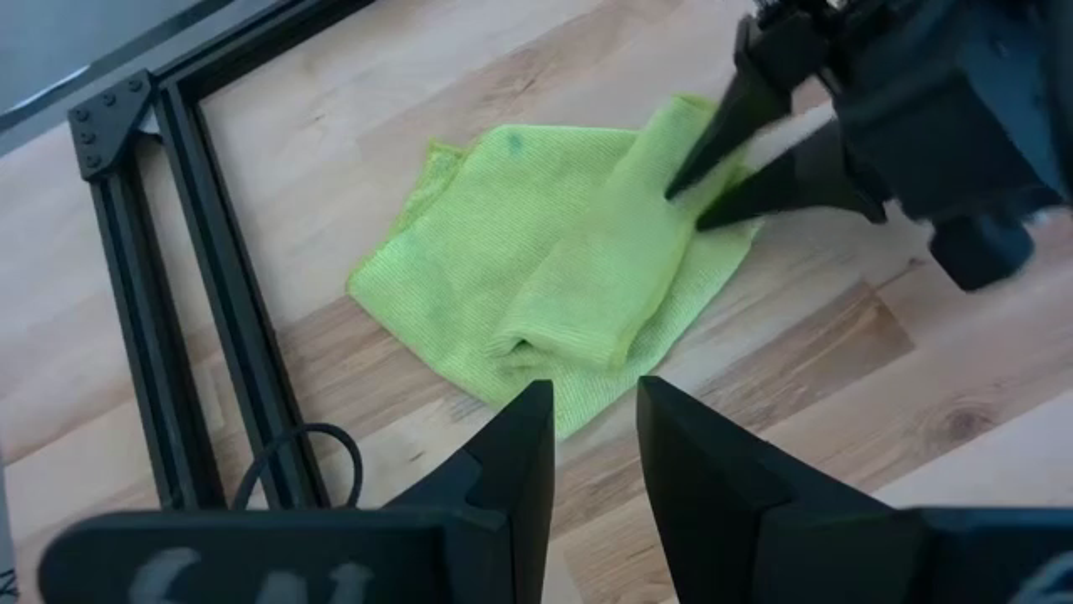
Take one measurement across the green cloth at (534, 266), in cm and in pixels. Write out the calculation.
True size ≈ 18.7 cm
Edge pixels: (443, 375), (676, 97)
Size in pixels = √((676 − 443)² + (375 − 97)²) = 363 px
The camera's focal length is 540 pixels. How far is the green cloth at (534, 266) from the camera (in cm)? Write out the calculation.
Depth = focal length × true size / size in pixels = 540 × 18.7 / 363 = 27.8 cm
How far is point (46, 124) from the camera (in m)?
0.389
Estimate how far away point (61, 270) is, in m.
0.354
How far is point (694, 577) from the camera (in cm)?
7.6
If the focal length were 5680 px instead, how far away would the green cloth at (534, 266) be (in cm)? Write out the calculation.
Depth = focal length × true size / size in pixels = 5680 × 18.7 / 363 = 292.6 cm
